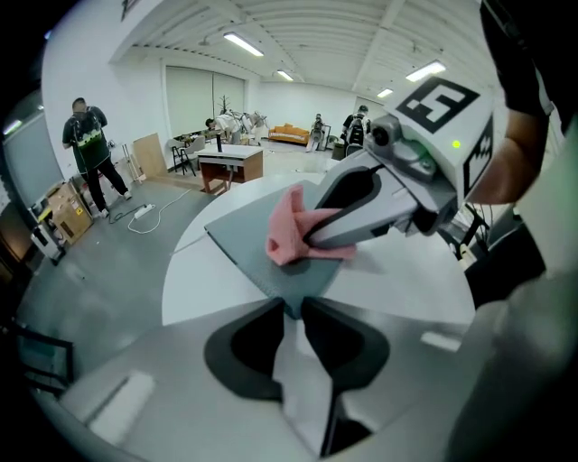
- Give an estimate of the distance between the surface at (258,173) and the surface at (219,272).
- 152.1 cm
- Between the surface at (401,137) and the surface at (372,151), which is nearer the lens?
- The surface at (401,137)
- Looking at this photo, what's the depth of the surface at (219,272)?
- 12.8 cm
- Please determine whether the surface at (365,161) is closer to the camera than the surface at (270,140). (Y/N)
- Y
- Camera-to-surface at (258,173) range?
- 145.8 cm
